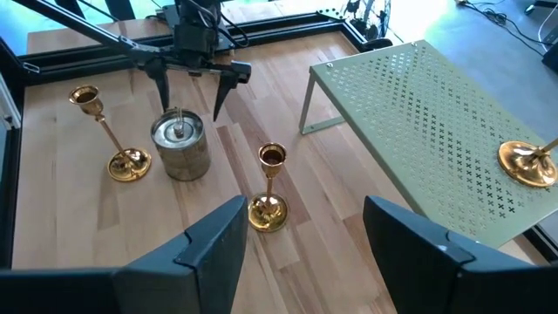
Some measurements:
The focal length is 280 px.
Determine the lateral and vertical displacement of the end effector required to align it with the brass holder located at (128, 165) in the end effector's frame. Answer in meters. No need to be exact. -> Left: 0.26 meters and down: 0.12 meters
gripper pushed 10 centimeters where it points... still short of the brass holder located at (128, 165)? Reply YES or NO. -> YES
